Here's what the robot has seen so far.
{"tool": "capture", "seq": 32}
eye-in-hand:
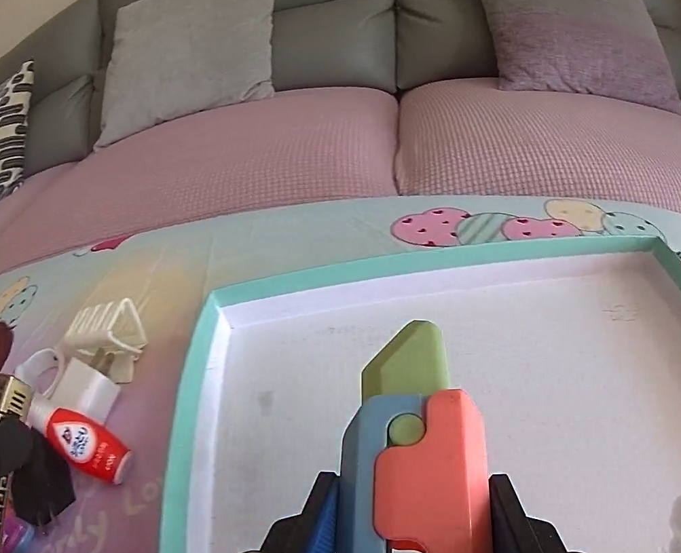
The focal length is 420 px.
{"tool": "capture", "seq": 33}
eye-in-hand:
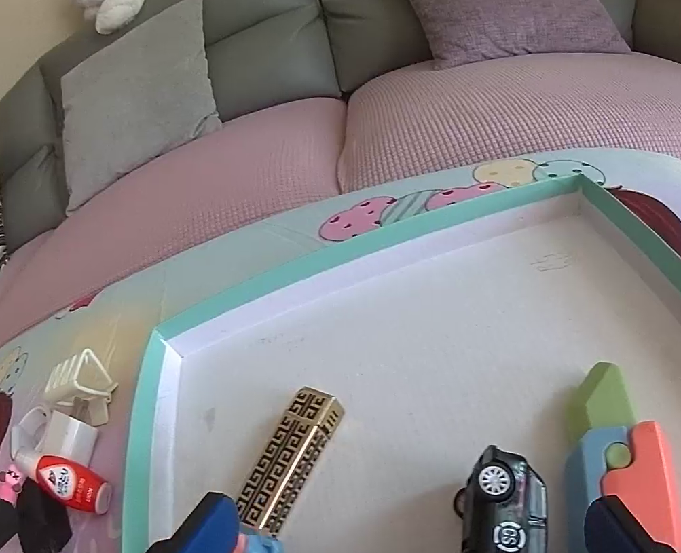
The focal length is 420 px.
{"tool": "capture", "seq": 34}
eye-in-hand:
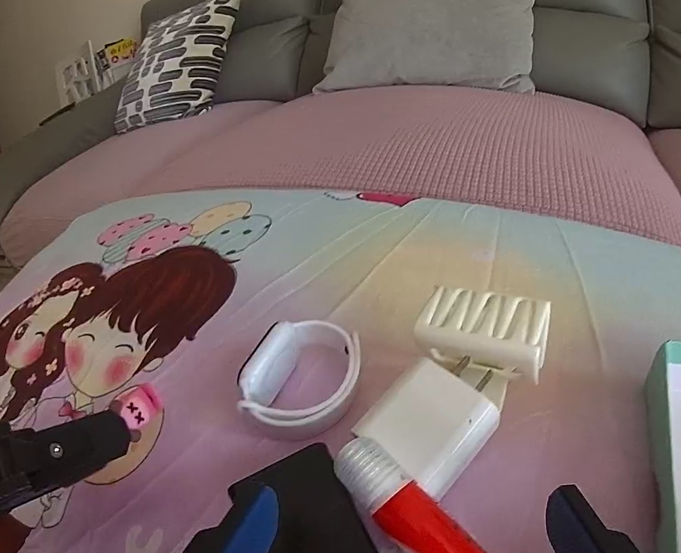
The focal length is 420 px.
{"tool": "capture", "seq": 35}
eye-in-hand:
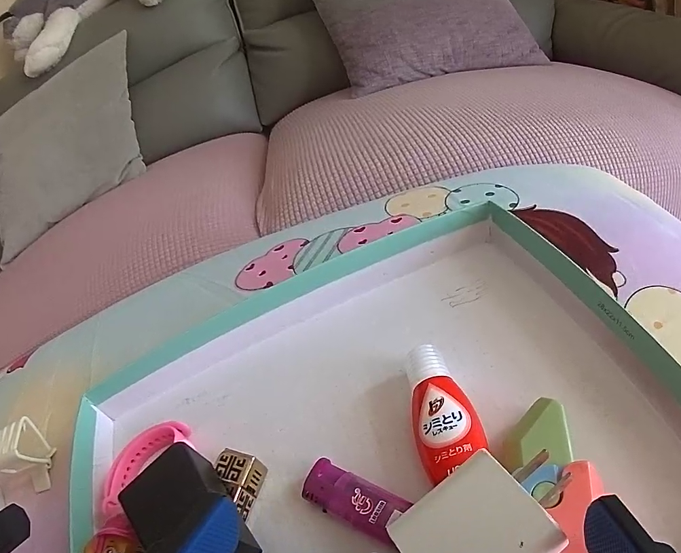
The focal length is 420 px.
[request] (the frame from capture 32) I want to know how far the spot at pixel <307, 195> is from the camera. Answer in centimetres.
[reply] 43.2 cm
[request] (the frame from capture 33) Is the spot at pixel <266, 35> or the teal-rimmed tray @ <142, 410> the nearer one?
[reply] The teal-rimmed tray @ <142, 410>
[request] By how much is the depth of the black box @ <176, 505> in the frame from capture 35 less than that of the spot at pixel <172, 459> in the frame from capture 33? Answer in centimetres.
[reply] 7.3 cm
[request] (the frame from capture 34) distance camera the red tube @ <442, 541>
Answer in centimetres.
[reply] 10.3 cm
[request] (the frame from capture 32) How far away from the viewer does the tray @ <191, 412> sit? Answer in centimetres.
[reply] 18.5 cm
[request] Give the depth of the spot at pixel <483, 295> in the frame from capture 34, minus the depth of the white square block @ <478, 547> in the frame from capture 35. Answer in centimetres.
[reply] 6.8 cm
